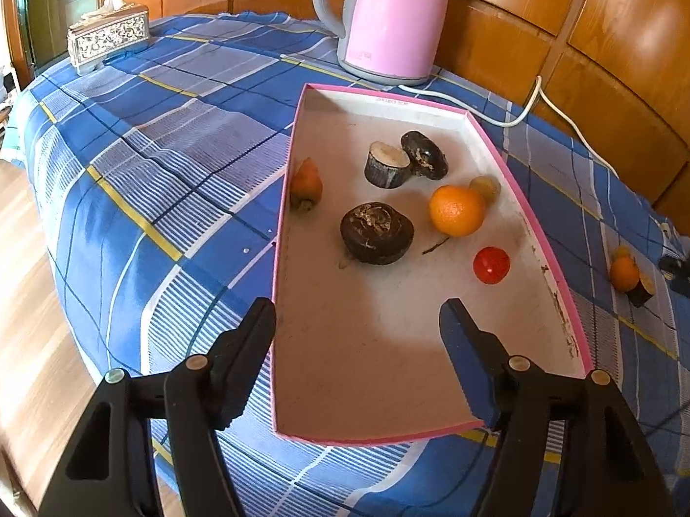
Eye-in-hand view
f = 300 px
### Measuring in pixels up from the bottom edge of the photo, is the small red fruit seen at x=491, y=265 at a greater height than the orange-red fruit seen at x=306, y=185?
no

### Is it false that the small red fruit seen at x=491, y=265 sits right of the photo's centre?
no

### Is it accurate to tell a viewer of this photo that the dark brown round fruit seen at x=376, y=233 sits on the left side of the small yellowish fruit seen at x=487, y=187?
yes

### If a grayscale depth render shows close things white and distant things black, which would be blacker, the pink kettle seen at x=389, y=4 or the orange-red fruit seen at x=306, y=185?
the pink kettle

